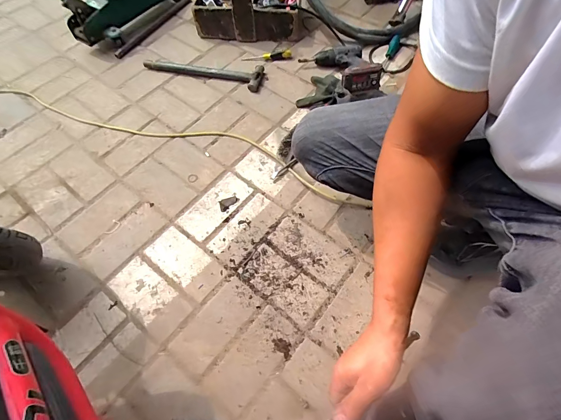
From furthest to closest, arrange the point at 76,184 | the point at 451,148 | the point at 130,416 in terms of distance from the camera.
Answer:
the point at 76,184, the point at 130,416, the point at 451,148

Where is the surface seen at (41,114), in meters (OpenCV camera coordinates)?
(-0.726, -0.290, 0.940)

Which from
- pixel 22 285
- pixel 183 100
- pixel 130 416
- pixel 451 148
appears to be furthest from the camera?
pixel 183 100

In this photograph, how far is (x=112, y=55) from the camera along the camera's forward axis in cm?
105.7

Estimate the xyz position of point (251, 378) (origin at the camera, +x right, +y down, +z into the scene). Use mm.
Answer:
(-55, 318, 576)

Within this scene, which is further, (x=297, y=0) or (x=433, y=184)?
(x=297, y=0)

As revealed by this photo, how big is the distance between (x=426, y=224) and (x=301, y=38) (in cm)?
88.6

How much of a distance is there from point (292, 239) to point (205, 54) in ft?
2.39

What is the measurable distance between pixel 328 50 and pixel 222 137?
424 mm

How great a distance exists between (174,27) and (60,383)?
44.07 inches

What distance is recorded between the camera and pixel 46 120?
0.93m

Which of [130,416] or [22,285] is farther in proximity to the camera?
[22,285]

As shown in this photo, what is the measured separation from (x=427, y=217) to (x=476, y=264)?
1.153 feet

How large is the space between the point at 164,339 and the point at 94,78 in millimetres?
886

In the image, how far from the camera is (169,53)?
1044 mm

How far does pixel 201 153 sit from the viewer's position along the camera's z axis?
0.84m

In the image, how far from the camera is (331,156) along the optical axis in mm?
517

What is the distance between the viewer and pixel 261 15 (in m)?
0.93

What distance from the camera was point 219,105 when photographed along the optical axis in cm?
92.0

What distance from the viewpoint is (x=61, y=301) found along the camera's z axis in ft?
2.13

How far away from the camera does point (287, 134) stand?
0.82 m

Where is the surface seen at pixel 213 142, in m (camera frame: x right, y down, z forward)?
(-0.187, -0.189, 0.857)
